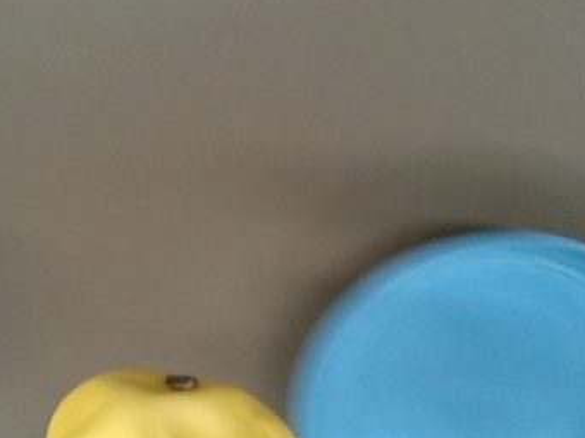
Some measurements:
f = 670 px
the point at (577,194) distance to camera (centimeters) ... 34.4
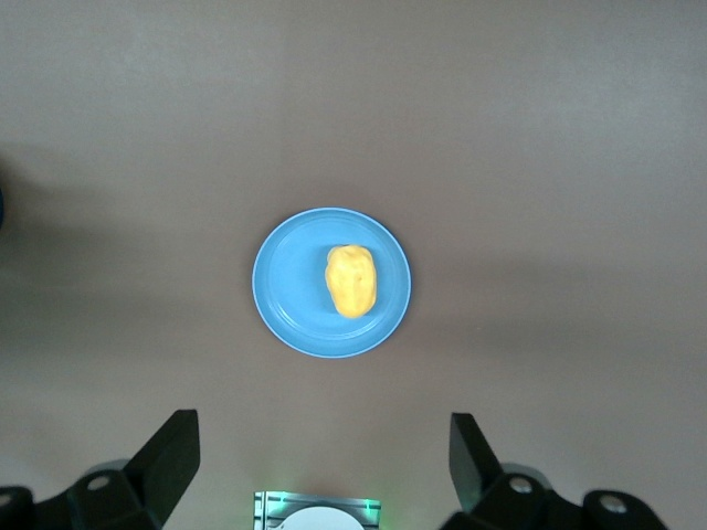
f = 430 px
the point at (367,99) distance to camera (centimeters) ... 50.6
